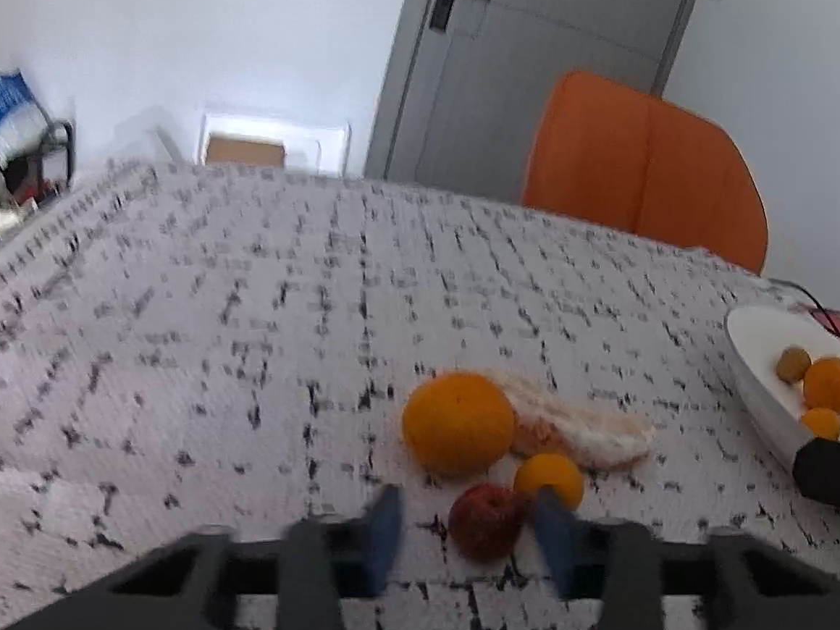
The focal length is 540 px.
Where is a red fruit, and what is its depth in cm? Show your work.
Pixel: (486, 518)
Edge pixels: (468, 558), (501, 486)
Size in the image = √((501 - 468)² + (558 - 486)²) = 79 px
True size ≈ 2.5 cm
Distance from the camera = focal length × true size / size in the image = 540 × 2.5 / 79 = 17.1 cm
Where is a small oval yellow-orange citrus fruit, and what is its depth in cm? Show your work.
Pixel: (459, 423)
Edge pixels: (409, 449), (507, 400)
Size in the image = √((507 - 409)² + (449 - 400)²) = 110 px
True size ≈ 3.8 cm
Distance from the camera = focal length × true size / size in the image = 540 × 3.8 / 110 = 18.7 cm
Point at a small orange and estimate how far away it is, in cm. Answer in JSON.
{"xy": [829, 384], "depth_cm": 29.1}
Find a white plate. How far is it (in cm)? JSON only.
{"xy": [760, 334], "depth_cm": 32.8}
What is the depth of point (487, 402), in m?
0.185
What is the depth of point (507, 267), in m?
0.357
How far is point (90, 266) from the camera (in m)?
0.233
